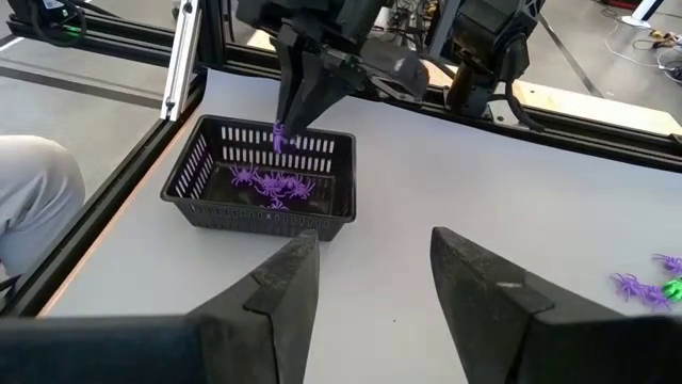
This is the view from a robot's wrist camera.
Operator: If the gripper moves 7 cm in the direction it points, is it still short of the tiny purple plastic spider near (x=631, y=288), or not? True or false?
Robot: True
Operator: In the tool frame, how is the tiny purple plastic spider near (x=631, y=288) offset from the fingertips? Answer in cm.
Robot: 25.5 to the right, 14.1 down, 17.2 forward
